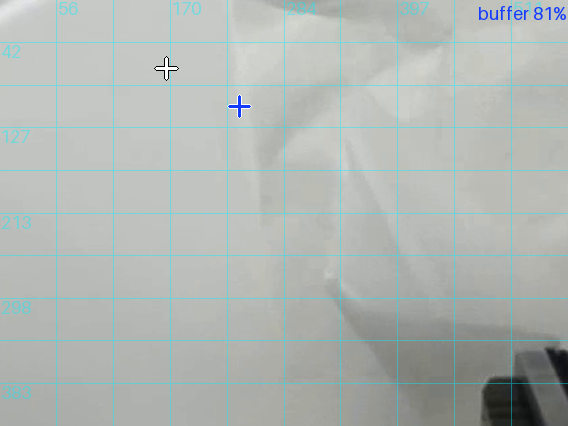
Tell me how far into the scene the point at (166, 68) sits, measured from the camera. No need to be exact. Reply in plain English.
The camera is separated from the point at (166, 68) by 323 millimetres.
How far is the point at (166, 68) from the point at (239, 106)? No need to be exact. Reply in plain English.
The Euclidean distance from the point at (166, 68) to the point at (239, 106) measures 29 millimetres.
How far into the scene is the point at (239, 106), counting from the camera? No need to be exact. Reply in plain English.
From the look of it, the point at (239, 106) is 334 millimetres from the camera.
